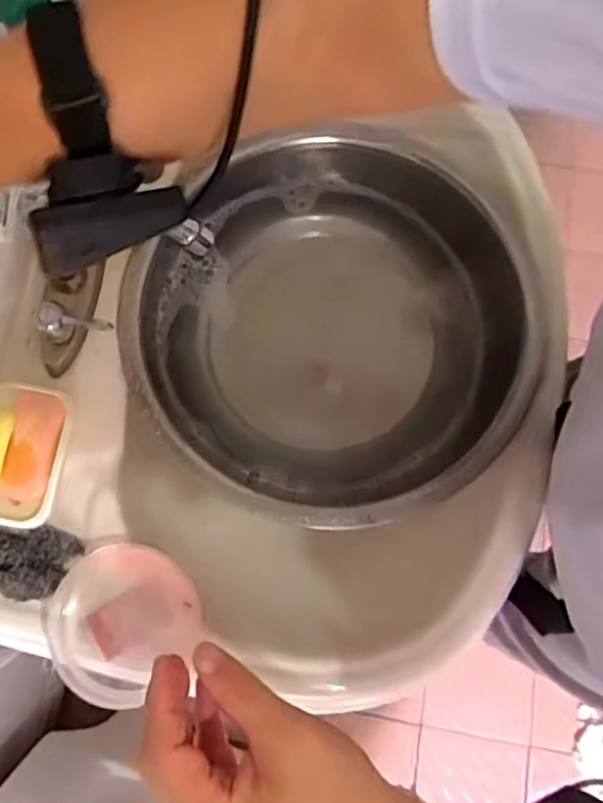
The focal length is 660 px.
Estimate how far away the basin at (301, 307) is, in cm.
66.3
